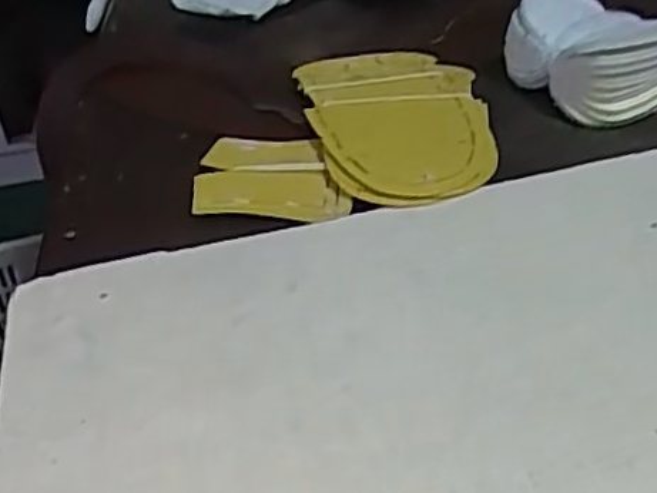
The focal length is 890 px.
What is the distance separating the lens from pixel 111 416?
1.128ft

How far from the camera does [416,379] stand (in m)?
0.351

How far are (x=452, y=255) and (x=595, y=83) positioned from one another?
16.0cm

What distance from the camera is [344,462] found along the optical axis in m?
0.314

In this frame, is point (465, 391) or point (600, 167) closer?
point (465, 391)

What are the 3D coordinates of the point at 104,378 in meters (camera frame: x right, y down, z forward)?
(-0.091, 0.054, 0.362)

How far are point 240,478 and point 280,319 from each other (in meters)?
0.088

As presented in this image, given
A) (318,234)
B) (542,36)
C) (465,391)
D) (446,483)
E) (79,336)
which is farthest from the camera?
(542,36)

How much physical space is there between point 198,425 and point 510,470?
11.6cm

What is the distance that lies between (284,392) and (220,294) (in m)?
0.074

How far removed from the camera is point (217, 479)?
312mm

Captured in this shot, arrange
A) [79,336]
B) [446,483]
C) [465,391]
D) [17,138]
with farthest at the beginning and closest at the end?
[17,138] > [79,336] > [465,391] > [446,483]

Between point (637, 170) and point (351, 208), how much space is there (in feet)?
0.498

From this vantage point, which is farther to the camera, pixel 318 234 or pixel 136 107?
pixel 136 107

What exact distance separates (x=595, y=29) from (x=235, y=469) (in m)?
0.376

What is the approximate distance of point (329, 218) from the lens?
1.490ft

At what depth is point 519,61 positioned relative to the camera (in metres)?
0.565

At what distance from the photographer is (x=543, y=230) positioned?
43.2cm

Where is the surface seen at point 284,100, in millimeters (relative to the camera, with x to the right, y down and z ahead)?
(-28, -93, 564)

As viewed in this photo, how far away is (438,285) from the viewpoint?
40.4 centimetres

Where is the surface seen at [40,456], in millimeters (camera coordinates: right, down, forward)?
(-105, 77, 327)

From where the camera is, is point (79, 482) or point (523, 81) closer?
point (79, 482)

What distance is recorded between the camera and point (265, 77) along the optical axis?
59.2cm
